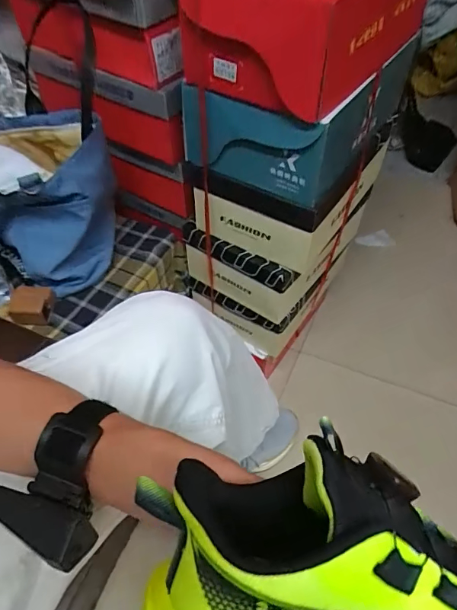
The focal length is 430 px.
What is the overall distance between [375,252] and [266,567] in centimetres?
112.0

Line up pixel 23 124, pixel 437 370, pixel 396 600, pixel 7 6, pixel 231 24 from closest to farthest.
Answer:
1. pixel 396 600
2. pixel 231 24
3. pixel 23 124
4. pixel 7 6
5. pixel 437 370

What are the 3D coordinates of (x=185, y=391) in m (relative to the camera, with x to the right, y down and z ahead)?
(-0.035, 0.072, 0.341)

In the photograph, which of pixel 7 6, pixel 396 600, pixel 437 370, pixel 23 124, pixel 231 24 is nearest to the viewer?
pixel 396 600

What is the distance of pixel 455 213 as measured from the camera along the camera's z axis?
4.080ft

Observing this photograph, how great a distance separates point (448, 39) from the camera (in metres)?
1.553

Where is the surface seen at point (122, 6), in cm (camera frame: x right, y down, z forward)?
(-12.6, -34.7, 53.9)

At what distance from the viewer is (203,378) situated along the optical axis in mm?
351

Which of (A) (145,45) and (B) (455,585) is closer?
(B) (455,585)

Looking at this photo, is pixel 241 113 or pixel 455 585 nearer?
pixel 455 585

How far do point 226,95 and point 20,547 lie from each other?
0.526 meters

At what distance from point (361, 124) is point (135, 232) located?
0.418 meters

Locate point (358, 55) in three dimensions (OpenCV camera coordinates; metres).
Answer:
(0.143, -0.273, 0.508)

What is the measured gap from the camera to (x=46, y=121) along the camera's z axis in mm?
656

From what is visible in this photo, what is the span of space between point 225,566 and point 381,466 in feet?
0.261

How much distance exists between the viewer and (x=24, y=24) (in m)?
0.743

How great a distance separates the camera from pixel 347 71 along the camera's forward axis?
50.3 centimetres

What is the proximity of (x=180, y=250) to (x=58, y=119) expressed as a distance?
0.271m

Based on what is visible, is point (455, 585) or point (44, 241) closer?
point (455, 585)

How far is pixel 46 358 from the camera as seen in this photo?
1.121 feet

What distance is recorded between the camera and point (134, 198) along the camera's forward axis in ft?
2.794

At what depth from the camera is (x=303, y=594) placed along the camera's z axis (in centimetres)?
15.8

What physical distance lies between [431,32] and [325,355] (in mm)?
1240
